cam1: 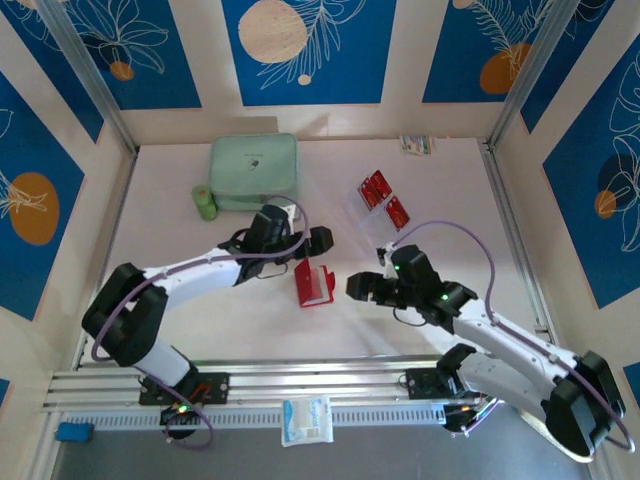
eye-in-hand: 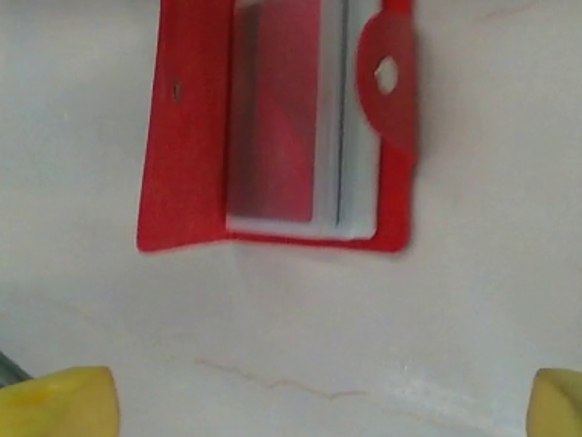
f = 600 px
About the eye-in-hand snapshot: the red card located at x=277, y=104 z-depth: 22.0 cm
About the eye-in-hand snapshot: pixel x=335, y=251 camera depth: 22.2 cm
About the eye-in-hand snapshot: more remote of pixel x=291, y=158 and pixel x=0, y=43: pixel x=0, y=43
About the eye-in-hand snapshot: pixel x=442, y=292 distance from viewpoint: 19.2 cm
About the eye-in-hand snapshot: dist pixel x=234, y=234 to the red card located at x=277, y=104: 6.1 cm
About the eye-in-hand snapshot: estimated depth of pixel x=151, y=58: 30.1 cm
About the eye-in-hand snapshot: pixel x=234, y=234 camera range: 25.2 cm
